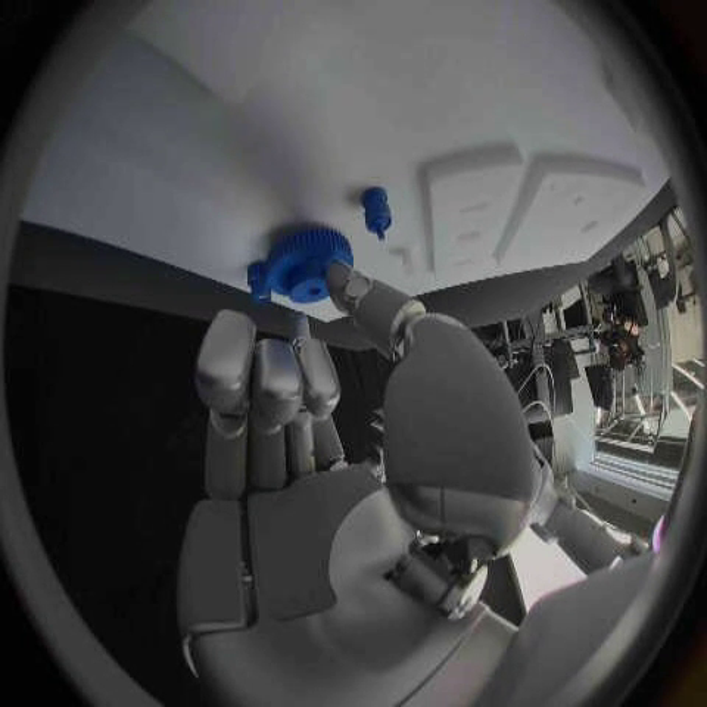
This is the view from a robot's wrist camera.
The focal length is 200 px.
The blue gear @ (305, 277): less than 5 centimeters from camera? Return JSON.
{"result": false}
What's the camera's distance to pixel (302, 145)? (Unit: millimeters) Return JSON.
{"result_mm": 61}
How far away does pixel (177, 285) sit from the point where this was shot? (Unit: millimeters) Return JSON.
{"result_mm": 137}
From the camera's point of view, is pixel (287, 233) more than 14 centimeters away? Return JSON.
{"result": false}
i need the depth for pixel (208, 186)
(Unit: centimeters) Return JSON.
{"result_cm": 6.5}
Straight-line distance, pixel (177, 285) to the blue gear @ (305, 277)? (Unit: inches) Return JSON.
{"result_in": 5.2}
